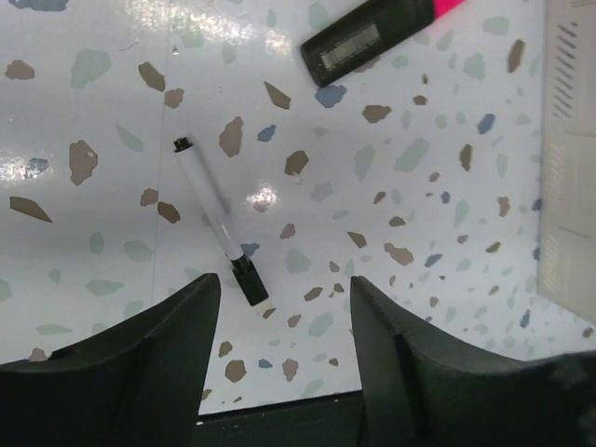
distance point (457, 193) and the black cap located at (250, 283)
162 millimetres
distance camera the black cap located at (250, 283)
212 millimetres
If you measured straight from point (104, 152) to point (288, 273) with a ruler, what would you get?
124 millimetres
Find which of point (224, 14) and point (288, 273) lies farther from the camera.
Point (288, 273)
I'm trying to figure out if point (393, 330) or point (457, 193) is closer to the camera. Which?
Point (393, 330)
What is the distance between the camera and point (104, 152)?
172 millimetres
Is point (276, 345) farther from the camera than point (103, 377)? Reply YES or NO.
YES
